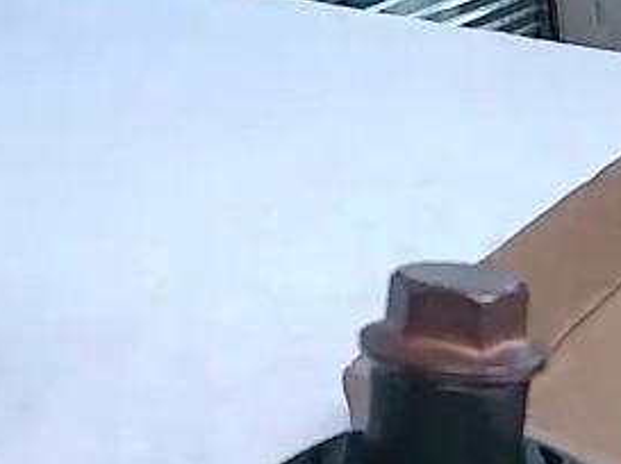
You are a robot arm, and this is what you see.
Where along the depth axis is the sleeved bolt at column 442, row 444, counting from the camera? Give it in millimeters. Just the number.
111

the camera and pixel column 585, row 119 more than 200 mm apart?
yep

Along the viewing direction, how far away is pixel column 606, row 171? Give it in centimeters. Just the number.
26.5

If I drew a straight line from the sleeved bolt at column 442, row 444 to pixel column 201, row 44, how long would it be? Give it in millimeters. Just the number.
462

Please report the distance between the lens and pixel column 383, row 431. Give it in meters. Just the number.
0.115

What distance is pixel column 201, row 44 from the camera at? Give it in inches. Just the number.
21.8

